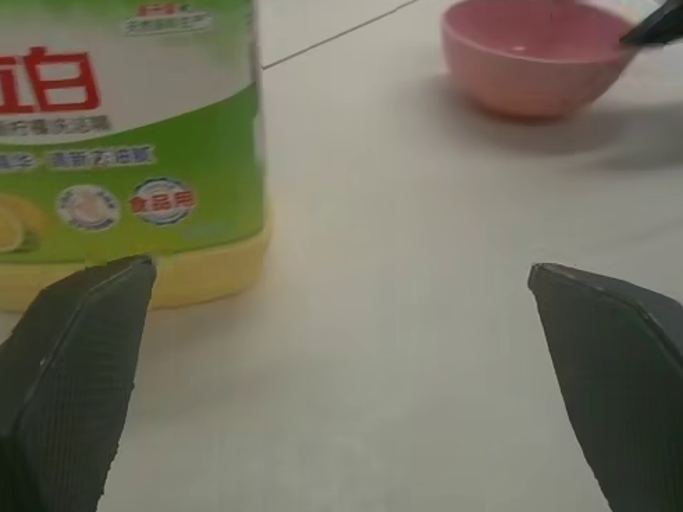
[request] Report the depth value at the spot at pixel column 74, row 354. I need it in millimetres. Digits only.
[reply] 65
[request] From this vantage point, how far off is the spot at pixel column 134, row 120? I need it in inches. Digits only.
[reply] 6.8
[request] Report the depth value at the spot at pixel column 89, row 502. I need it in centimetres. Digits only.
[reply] 7.0
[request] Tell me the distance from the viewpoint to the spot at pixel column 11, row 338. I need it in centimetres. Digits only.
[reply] 6.5
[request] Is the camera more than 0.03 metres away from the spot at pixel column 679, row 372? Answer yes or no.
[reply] yes
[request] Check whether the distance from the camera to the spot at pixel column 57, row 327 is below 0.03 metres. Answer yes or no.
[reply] no
